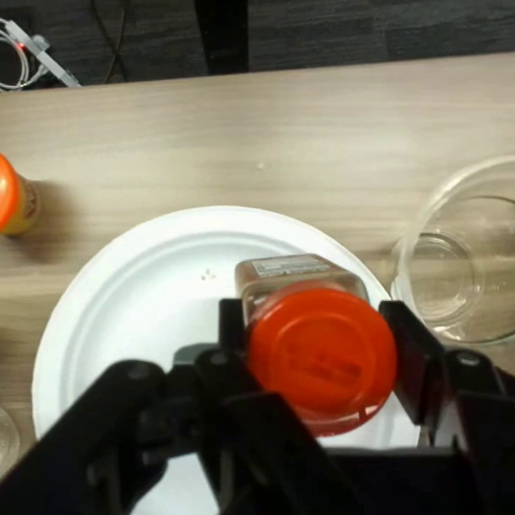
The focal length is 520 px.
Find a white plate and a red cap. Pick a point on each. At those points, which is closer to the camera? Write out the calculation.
White plate: at (137, 308), depth ~ 30.4 cm
Red cap: at (321, 351), depth ~ 14.8 cm
Compare the depths: 14.8 < 30.4
Answer: red cap
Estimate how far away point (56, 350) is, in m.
0.296
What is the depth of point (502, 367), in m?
0.305
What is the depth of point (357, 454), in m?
0.096
